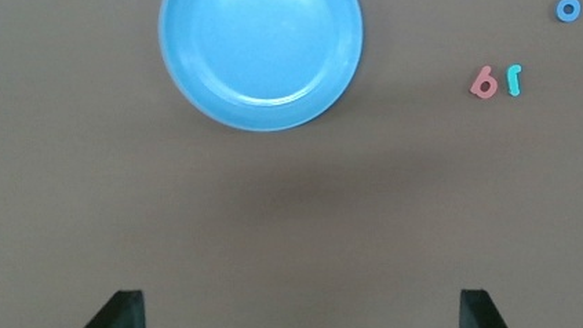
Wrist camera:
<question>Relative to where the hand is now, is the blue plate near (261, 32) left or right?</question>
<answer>I'm going with left.</answer>
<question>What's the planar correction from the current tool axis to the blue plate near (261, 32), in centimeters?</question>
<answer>Go 6.8 centimeters left and 9.7 centimeters up.</answer>
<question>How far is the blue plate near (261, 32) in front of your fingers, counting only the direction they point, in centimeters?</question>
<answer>That'd be 38.8 centimeters.</answer>
